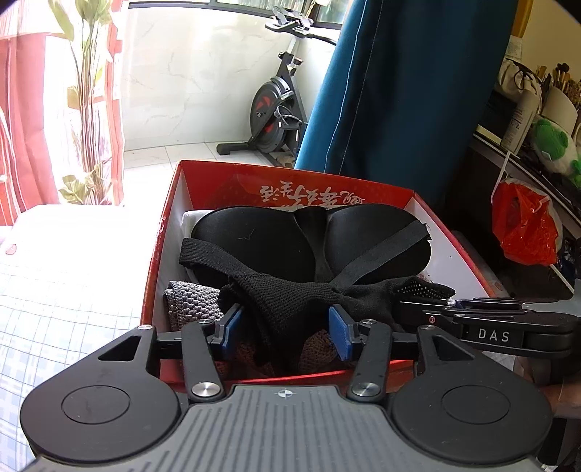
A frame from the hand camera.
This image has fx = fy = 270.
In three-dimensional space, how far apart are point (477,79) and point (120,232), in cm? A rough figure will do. 61 cm
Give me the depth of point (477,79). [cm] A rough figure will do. 30 cm
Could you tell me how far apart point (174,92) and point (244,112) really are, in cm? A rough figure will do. 55 cm
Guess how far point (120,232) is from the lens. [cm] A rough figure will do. 34 cm
